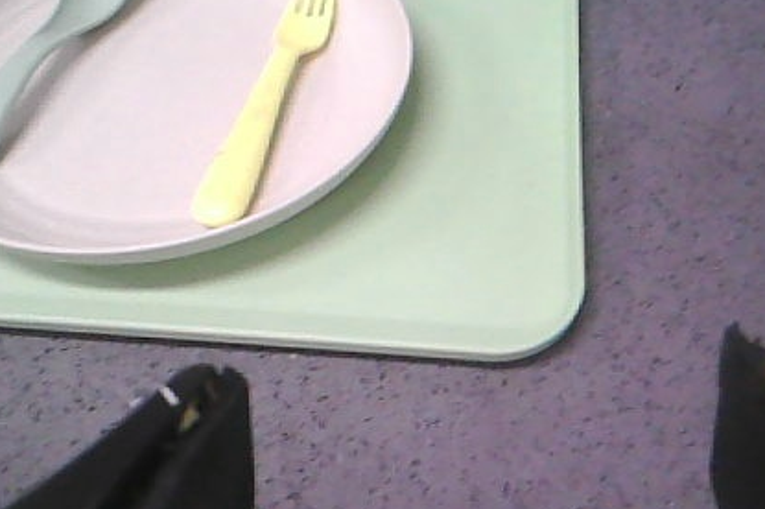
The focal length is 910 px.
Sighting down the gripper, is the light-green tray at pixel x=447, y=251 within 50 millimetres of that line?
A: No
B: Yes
A
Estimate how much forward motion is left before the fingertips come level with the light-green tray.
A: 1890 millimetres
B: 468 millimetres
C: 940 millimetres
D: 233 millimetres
D
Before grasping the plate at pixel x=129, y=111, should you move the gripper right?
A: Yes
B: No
B
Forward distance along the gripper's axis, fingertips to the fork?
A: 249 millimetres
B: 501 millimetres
A
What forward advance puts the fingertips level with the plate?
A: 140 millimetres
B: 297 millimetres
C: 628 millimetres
B
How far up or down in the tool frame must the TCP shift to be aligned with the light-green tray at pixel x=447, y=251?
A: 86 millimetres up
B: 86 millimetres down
B
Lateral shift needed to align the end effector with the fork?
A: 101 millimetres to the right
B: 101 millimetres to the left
B
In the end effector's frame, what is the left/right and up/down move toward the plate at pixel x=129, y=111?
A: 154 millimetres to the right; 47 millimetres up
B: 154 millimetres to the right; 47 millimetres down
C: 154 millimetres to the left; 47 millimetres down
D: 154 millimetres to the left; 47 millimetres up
C
